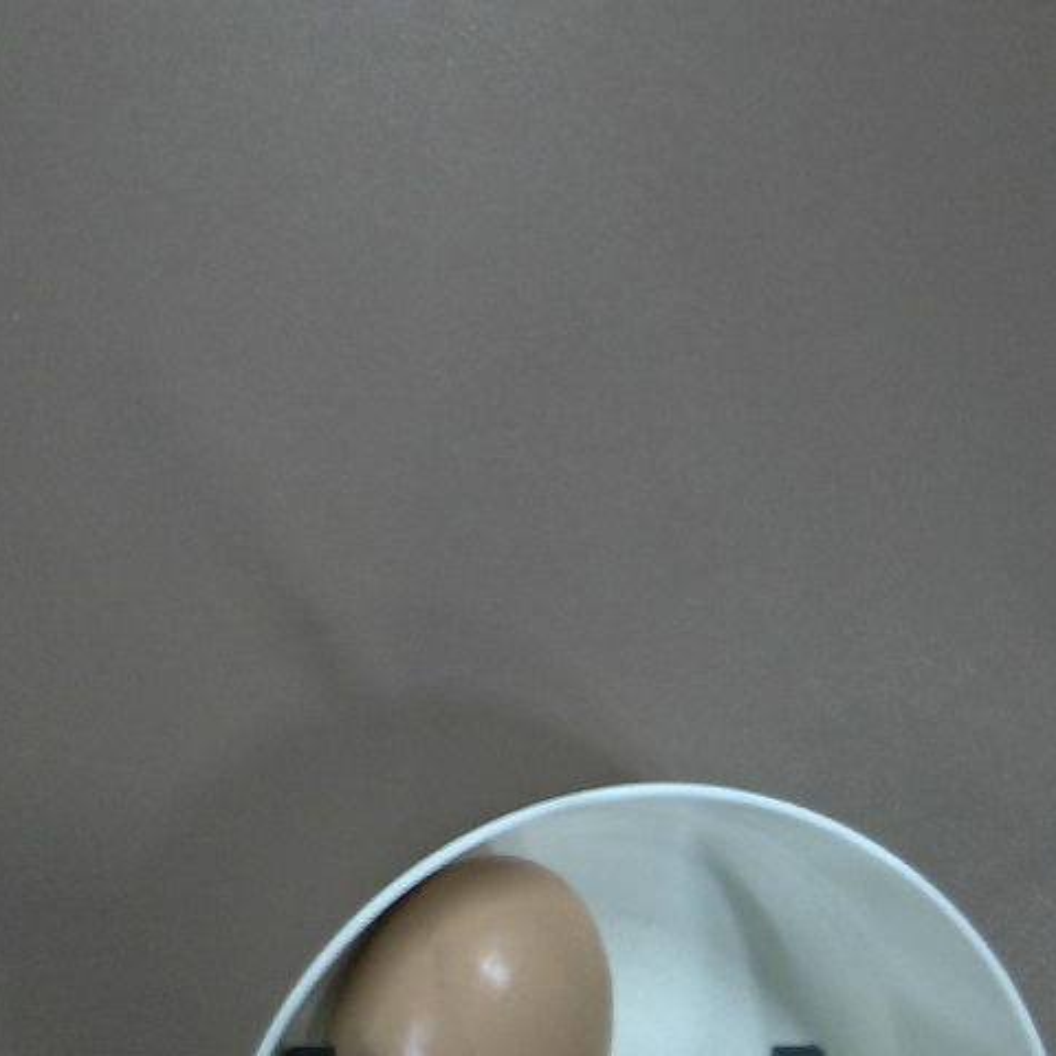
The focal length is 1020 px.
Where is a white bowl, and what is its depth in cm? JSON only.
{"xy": [760, 929], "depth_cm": 18.3}
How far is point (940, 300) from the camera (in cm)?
20.2
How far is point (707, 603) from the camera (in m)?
0.193
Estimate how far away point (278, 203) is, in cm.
18.7
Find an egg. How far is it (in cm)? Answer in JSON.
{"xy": [487, 962], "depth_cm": 14.9}
